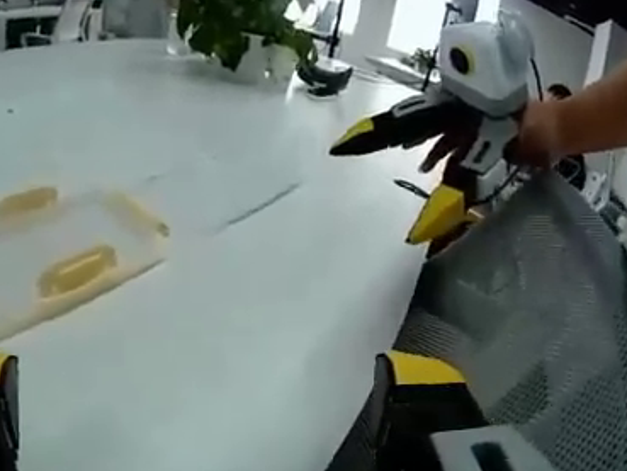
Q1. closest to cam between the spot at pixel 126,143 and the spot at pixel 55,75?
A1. spot at pixel 126,143

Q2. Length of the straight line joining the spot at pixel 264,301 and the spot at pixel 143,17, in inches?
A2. 66

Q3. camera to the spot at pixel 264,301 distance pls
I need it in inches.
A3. 11

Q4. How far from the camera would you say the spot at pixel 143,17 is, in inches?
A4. 53

